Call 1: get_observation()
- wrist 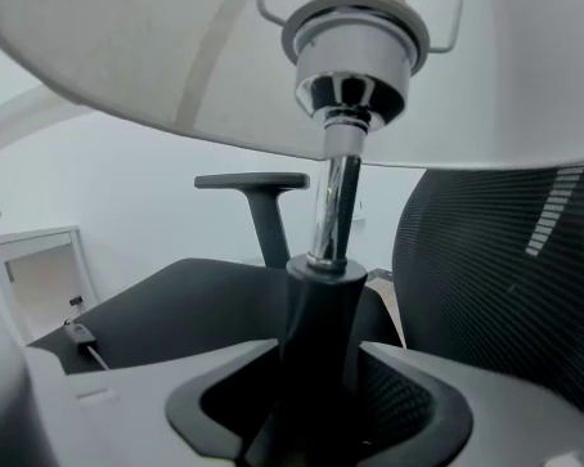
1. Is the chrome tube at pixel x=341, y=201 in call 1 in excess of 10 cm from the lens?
no
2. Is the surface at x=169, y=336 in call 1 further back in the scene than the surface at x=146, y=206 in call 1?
no
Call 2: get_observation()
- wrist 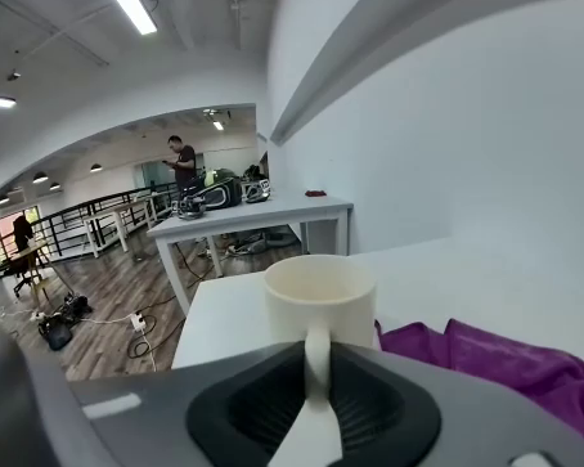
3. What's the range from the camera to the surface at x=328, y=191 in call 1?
8.0 cm
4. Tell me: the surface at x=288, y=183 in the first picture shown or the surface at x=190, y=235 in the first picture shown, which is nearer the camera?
the surface at x=288, y=183 in the first picture shown
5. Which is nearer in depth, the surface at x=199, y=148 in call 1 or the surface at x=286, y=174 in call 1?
the surface at x=286, y=174 in call 1
